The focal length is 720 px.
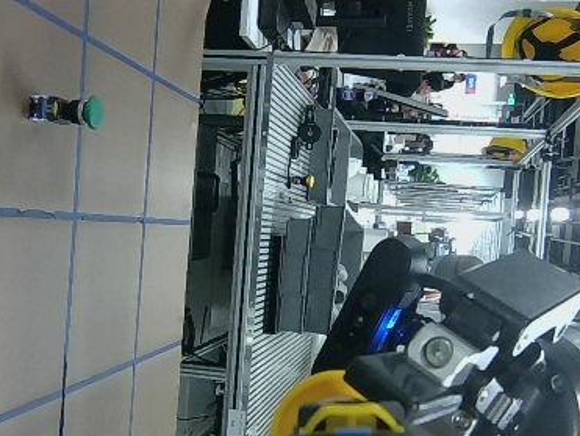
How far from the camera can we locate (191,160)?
141.9 cm

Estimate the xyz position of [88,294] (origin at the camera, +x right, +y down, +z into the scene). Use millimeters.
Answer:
(-287, 109, 1030)

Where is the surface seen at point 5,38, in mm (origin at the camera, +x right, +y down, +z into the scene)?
(-310, -196, 804)

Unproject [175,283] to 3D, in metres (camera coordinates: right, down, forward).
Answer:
(-0.218, 0.126, 1.387)

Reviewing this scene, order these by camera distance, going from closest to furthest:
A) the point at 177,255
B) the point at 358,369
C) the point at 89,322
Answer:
the point at 358,369 < the point at 89,322 < the point at 177,255

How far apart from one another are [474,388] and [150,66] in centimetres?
107.0

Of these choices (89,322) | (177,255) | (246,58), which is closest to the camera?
(89,322)

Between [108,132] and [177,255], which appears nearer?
[108,132]

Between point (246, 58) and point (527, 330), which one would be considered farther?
point (246, 58)

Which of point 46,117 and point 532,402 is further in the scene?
point 46,117

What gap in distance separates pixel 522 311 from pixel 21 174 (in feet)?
2.46

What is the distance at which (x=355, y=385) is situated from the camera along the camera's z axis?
0.19 meters

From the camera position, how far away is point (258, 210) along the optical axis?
2.11 meters

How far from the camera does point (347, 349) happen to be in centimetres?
34.4

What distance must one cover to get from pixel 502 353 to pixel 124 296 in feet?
3.29

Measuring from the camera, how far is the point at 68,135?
37.39 inches

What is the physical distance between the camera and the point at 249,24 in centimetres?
206.4

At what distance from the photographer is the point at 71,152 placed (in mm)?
962

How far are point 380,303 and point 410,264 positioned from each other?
0.02 meters

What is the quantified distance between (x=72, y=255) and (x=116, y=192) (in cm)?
15.6

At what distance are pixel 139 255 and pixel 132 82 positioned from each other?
282 millimetres

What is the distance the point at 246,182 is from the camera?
2.09 m

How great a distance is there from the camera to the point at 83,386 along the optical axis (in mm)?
1037
